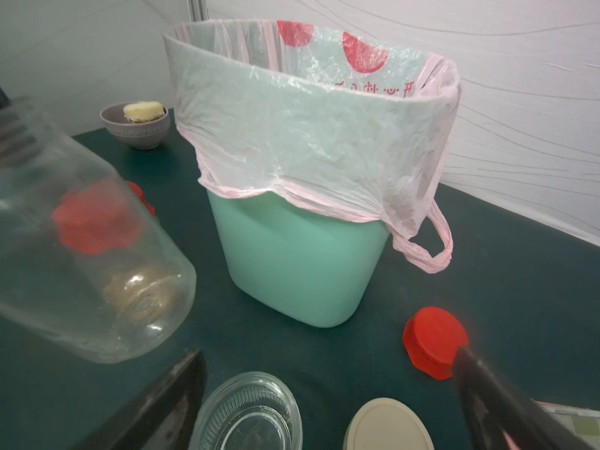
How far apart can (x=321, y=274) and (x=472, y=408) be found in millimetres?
170

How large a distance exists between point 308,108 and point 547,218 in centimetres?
65.3

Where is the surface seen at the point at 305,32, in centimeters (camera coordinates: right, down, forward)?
(0.8, -21.5, 29.9)

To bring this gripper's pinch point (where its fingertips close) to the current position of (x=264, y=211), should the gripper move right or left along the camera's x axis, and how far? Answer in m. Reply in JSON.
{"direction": "left", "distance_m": 0.040}

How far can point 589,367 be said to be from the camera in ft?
0.96

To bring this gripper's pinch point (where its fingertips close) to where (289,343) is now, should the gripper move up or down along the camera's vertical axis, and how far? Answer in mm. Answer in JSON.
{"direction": "down", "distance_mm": 81}

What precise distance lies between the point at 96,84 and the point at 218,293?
61.8cm

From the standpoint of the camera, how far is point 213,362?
28.6 centimetres

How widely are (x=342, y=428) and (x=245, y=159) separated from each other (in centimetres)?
25.0

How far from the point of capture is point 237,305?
1.096 feet

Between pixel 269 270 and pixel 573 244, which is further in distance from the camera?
pixel 573 244

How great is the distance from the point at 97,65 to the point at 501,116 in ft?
2.95

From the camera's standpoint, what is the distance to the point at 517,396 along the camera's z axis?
0.200 feet

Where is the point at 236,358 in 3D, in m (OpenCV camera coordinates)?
(-0.067, 0.136, 0.289)

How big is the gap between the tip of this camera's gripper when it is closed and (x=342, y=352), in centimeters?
22.5

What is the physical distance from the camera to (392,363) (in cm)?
28.9

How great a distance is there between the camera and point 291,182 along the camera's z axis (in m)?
0.16

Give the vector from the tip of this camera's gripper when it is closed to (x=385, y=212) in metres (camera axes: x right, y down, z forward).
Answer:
(0.050, -0.057, 0.079)

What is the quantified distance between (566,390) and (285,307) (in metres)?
0.35

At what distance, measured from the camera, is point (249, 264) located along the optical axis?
0.29 m

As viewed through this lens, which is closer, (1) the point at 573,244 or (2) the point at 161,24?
(1) the point at 573,244

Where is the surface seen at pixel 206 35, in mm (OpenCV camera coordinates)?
(-78, -151, 222)

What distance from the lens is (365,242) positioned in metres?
0.21

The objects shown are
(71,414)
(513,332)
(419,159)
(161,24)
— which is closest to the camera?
(419,159)

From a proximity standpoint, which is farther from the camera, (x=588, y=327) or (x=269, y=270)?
(x=588, y=327)

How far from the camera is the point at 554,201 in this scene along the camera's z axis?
48.1 centimetres

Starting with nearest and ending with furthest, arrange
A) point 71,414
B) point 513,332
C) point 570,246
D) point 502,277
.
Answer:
point 71,414, point 513,332, point 502,277, point 570,246
